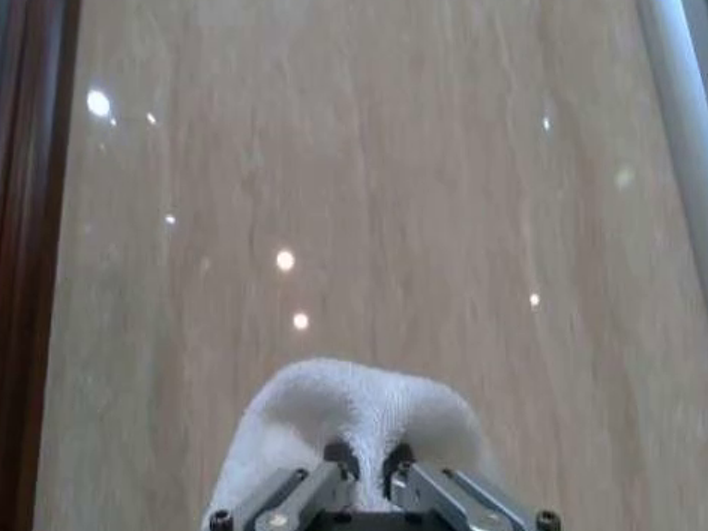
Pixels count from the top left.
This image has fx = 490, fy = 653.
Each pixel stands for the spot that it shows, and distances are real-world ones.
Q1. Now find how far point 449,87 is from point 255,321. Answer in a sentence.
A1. The 3D distance between point 255,321 and point 449,87 comes to 24.1 cm.

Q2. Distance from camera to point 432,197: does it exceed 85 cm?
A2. no

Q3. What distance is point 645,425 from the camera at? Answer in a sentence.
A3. Point 645,425 appears at a camera distance of 38.3 cm.

